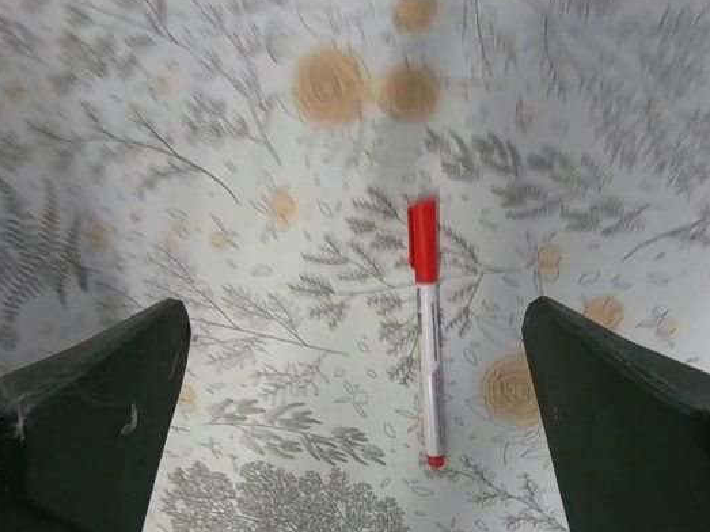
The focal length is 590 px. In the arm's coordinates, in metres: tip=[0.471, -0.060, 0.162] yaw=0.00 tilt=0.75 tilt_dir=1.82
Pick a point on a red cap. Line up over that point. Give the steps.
Red cap: at (422, 211)
Where the gripper would land: (427, 229)
Error right in the image ~ -0.003 m
Error up in the image ~ 0.009 m
Image right, in the arm's axes = (cos(yaw), sin(yaw)) = (cos(0.00), sin(0.00)) = (1.000, 0.000)
Image up, in the arm's axes = (-sin(yaw), cos(yaw)) = (0.000, 1.000)
Move = error right * image right + error up * image up = -0.003 * (1.000, 0.000) + 0.009 * (0.000, 1.000) = (-0.003, 0.009) m
Target = tip + move = (0.471, -0.060) + (-0.003, 0.009) = (0.468, -0.051) m
Distance to move = sqrt((-0.003)**2 + 0.009**2) = 0.009 m
Already lined up (within 0.02 m)? 0.009 < 0.02, so yes
